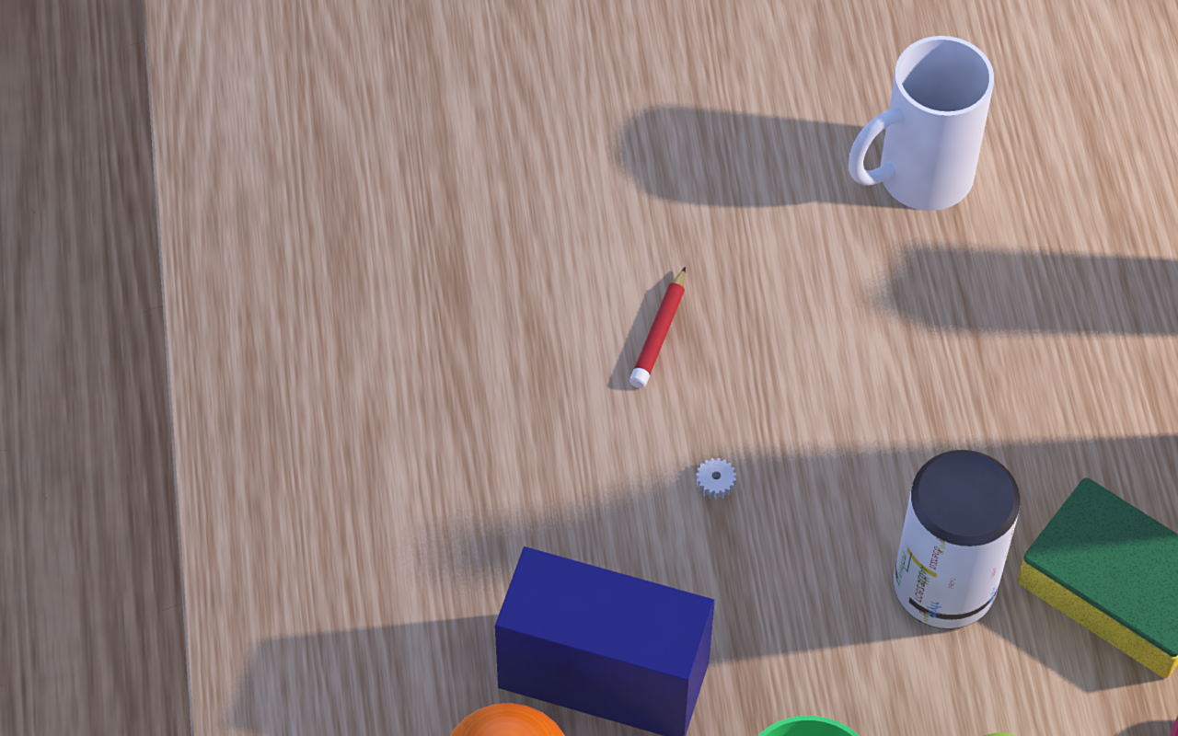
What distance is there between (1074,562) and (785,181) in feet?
1.18

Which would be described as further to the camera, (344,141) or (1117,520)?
(344,141)

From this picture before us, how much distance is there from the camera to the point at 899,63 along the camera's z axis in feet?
6.40

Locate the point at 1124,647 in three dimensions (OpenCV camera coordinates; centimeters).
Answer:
(33.7, 17.6, 184.6)

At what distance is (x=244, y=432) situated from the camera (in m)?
1.93

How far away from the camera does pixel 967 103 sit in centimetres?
200.5

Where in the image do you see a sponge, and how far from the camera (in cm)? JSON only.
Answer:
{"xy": [1110, 574], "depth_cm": 183.9}

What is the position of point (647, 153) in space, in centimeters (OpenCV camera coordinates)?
(4.1, -15.0, 204.9)

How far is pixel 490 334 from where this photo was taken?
1.97 m

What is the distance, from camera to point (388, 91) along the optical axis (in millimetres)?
2076

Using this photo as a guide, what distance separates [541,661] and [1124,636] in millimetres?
367

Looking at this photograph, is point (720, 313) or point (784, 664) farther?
point (720, 313)

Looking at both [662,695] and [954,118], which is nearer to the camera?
[662,695]

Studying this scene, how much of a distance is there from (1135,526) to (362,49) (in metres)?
0.65

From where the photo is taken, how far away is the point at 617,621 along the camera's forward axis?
1.76m

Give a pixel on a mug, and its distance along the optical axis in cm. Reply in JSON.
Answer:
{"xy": [925, 137], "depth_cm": 195.5}

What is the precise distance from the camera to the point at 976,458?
178.5 centimetres

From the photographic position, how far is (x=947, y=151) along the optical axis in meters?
1.97

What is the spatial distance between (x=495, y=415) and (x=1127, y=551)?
1.379 feet
